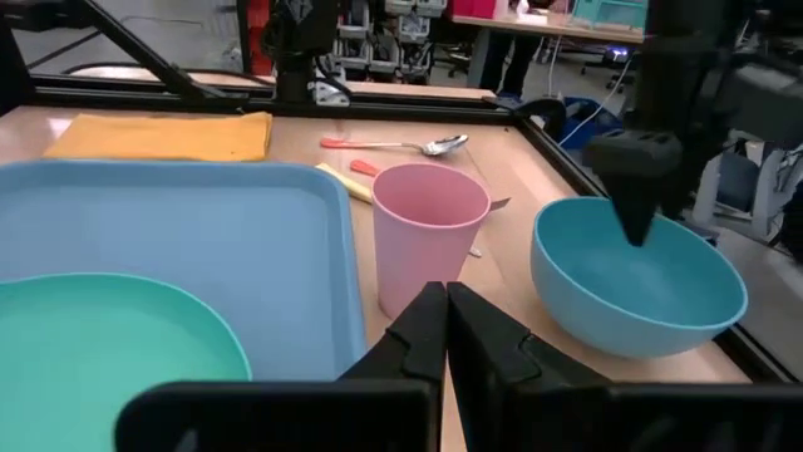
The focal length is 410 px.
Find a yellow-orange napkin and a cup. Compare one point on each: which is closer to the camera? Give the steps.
Yellow-orange napkin: at (102, 137), depth ≈ 47.4 cm
Cup: at (430, 200), depth ≈ 30.9 cm
Compare the depths: 30.9 < 47.4
Answer: cup
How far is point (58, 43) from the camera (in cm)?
269.6
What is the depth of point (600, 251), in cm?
36.6
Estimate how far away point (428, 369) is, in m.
0.060
